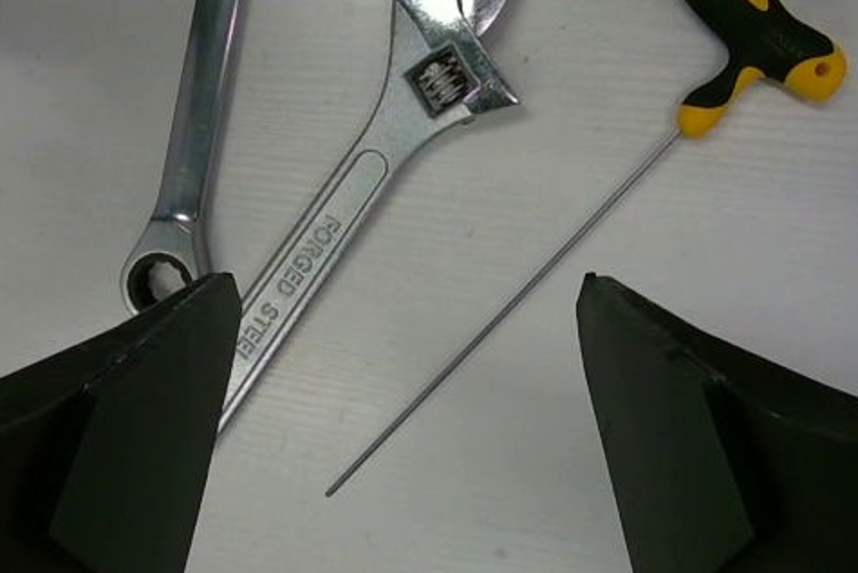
Tearing strips off a print of this image starting at its top, which of the spanner at pixel <170, 239> or the yellow-black T-handle driver at pixel <768, 44> is torn away first?
[A] the spanner
[B] the yellow-black T-handle driver
B
A person stands opposite the camera, facing it. Is 'reach right from the spanner at pixel <170, 239>' the right advice for getting the yellow-black T-handle driver at pixel <768, 44>?
[A] yes
[B] no
B
After img = np.flipud(img), which side of the yellow-black T-handle driver at pixel <768, 44> is the spanner at pixel <170, 239> on, right or left?
[A] right
[B] left
B
